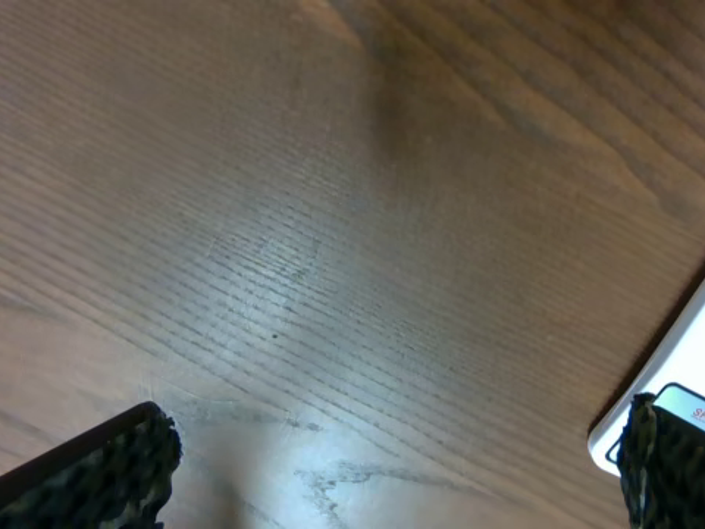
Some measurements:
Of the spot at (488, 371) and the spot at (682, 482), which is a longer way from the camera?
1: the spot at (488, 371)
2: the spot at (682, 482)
1: the spot at (488, 371)

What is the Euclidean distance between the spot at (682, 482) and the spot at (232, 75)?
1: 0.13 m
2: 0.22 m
2: 0.22 m

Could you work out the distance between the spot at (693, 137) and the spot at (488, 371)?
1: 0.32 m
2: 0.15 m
2: 0.15 m

